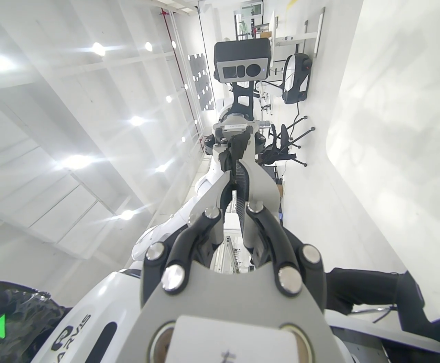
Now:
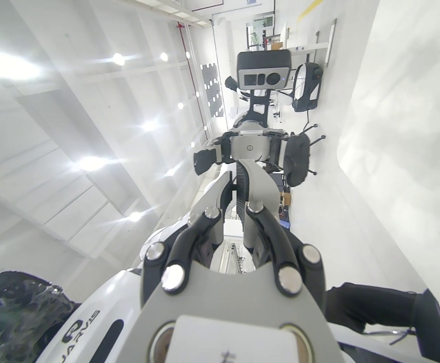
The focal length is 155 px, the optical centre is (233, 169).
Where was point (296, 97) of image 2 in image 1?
[286, 88]
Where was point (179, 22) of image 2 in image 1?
[163, 8]
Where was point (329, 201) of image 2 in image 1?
[319, 192]
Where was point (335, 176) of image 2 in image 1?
[324, 167]
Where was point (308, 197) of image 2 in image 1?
[299, 188]
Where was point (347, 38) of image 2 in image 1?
[335, 27]
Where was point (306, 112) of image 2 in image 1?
[296, 104]
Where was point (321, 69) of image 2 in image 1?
[311, 60]
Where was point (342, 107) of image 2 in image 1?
[331, 98]
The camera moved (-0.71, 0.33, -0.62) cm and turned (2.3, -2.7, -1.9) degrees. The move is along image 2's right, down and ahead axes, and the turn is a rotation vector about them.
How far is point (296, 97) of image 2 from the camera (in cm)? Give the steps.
In image 1: (286, 88)
Lens distortion: small
Corrected for the turn = (286, 88) rotated by (-2.3, 2.7, 1.9) degrees = (296, 96)
Disparity in y = 96 - 97 = -1 px, too small to triangulate
Depth ≈ 263.2 cm
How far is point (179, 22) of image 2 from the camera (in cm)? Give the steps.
In image 1: (163, 8)
Lens distortion: small
Corrected for the turn = (163, 8) rotated by (-2.3, 2.7, 1.9) degrees = (179, 21)
Disparity in y = 21 - 22 = -1 px, too small to triangulate
Depth ≈ 564.6 cm
